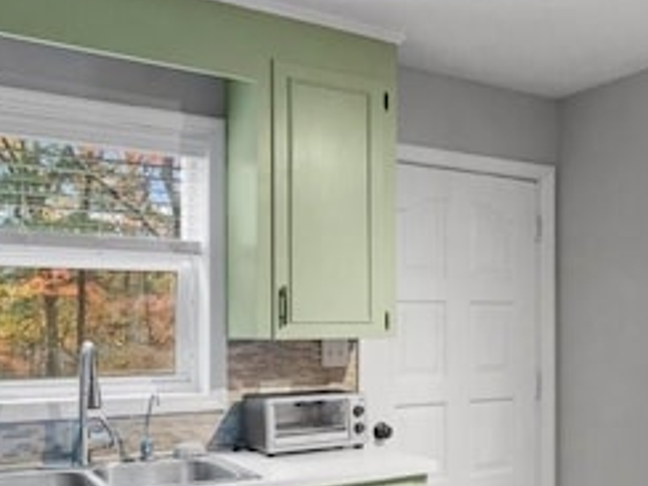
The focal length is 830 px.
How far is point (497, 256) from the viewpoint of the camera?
3.81 m

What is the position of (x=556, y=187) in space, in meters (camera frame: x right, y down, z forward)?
(1.14, -0.27, 3.97)

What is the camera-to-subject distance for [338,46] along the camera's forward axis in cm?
308

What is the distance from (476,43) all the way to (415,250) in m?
0.90

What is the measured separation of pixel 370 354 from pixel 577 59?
1498 mm

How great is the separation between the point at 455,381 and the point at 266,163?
138 centimetres

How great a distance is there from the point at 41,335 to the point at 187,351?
491 millimetres

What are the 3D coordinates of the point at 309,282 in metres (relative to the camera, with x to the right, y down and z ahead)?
(-0.04, 0.15, 2.96)

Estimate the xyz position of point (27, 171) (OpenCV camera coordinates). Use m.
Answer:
(-0.94, -0.22, 2.90)

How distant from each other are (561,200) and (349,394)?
60.0 inches

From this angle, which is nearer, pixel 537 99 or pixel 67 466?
pixel 67 466

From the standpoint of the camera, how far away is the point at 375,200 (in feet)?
10.2

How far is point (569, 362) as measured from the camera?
3832mm

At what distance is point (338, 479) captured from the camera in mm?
2579

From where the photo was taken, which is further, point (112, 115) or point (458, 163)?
point (458, 163)

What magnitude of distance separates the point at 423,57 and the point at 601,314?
140 centimetres

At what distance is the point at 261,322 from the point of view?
2.89 metres

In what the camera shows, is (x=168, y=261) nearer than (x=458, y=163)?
Yes

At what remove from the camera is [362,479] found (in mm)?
2615

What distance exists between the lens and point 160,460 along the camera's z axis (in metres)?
2.85

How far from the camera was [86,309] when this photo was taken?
2.96 metres
